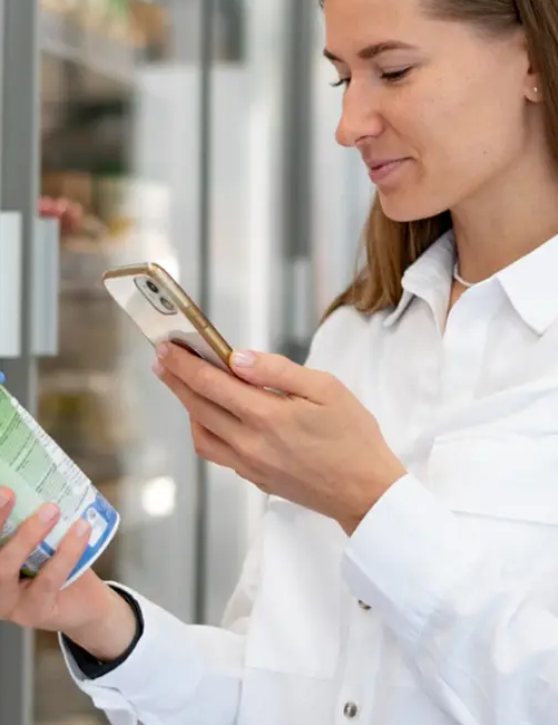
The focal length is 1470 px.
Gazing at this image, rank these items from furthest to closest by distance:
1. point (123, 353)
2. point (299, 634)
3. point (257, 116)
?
point (257, 116) > point (123, 353) > point (299, 634)

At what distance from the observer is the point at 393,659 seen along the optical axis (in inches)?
50.8

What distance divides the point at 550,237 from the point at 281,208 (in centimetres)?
253

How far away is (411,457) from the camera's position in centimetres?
136

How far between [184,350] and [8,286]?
2.77ft

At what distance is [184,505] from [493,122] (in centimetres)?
190

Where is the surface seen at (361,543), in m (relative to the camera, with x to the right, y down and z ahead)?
(0.07, 0.14, 1.18)

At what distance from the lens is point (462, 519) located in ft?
4.14

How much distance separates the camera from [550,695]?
1138 millimetres

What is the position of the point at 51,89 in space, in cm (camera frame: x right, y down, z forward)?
(-40, -49, 261)

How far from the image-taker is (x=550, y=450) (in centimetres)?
126

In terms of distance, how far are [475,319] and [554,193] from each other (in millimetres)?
141

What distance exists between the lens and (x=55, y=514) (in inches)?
46.5

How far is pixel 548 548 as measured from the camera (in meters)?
1.24

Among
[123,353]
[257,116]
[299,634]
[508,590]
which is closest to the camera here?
[508,590]

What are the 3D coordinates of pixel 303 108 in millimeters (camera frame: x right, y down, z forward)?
(68, -700, 4045)

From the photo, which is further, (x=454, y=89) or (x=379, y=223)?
(x=379, y=223)

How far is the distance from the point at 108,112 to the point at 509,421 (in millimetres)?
1775

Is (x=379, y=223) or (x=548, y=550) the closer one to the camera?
(x=548, y=550)

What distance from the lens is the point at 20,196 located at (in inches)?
81.3

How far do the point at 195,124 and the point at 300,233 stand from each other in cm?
98

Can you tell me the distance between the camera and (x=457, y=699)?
1.18 meters

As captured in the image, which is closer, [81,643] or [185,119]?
[81,643]
